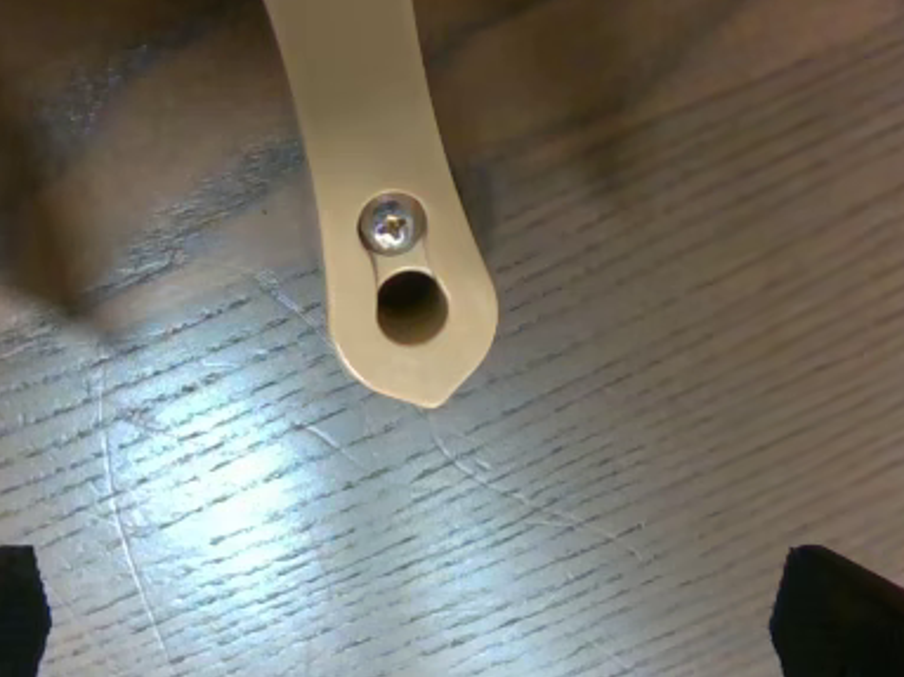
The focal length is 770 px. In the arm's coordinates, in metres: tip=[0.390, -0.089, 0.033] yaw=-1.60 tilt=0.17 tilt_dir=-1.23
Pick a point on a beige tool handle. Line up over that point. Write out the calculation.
Beige tool handle: pixel (414, 310)
Going straight down, the gripper lands at: (364, 439)
Offset right in the image ≈ 0.006 m
Offset up in the image ≈ 0.028 m
Image right, in the arm's axes = (cos(yaw), sin(yaw)) = (cos(-1.60), sin(-1.60)) = (-0.029, -1.000)
Image up, in the arm's axes = (-sin(yaw), cos(yaw)) = (1.000, -0.029)
Move = offset right × image right + offset up × image up = 0.006 × (-0.029, -1.000) + 0.028 × (1.000, -0.029) = (0.028, -0.007) m
Target = tip + move = (0.390, -0.089) + (0.028, -0.007) = (0.418, -0.096) m
Distance to move = √(0.028² + (-0.007)²) = 0.029 m
Lined up before moving (within 0.02 m)? 0.029 ≥ 0.02, so no
